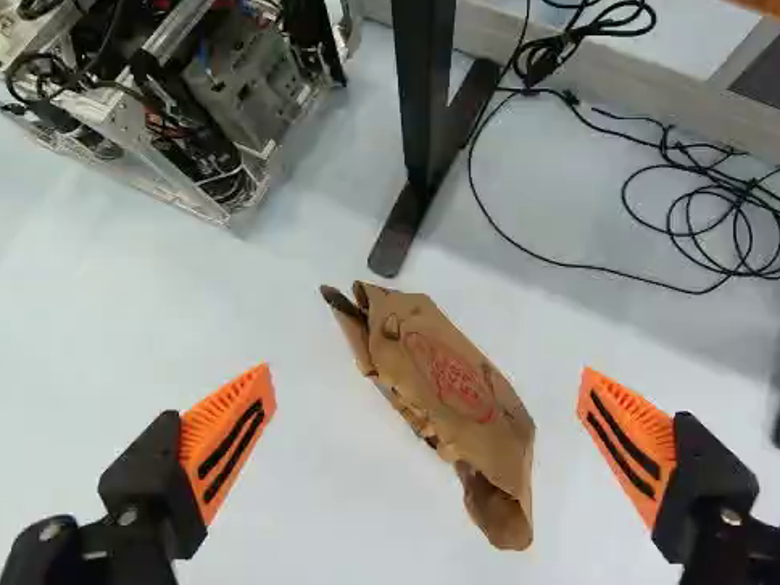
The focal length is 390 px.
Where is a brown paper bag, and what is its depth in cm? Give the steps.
Position in the image: (452, 400)
Edge pixels: (365, 282), (532, 507)
Apparent size = √((532 − 365)² + (507 − 282)²) = 280 px
Actual size ≈ 34.4 cm
Depth = focal length × actual size ÷ apparent size = 390 × 34.4 ÷ 280 = 47.9 cm
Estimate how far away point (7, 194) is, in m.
0.876
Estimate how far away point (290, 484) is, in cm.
72.5
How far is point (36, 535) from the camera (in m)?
0.097
